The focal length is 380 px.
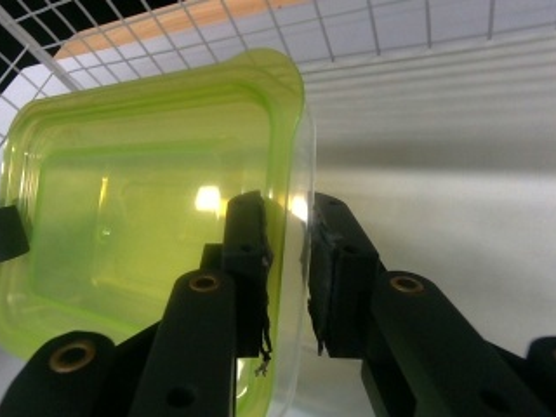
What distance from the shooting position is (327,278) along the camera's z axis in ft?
0.257

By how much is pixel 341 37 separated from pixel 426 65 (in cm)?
6.1

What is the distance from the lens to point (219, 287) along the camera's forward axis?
69 millimetres

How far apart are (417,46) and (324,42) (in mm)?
57

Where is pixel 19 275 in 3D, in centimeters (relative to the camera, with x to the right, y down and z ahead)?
(-12.8, 3.3, 17.6)

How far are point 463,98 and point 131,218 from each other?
0.156m

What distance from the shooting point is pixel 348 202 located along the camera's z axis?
16.8 centimetres

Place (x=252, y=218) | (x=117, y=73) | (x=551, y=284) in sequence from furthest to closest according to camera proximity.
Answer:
(x=117, y=73)
(x=551, y=284)
(x=252, y=218)

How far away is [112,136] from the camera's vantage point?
0.561 ft

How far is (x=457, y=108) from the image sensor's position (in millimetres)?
172

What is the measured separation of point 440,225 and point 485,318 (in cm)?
3.7

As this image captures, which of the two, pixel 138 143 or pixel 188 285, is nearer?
pixel 188 285

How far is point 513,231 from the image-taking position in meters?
0.137

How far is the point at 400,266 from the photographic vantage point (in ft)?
0.478

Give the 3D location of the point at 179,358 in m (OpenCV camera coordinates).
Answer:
(-0.014, 0.021, 0.052)

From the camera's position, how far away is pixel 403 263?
0.146m

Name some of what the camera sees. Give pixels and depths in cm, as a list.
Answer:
- container (139, 200): 16.2 cm

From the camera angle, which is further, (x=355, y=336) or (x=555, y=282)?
(x=555, y=282)
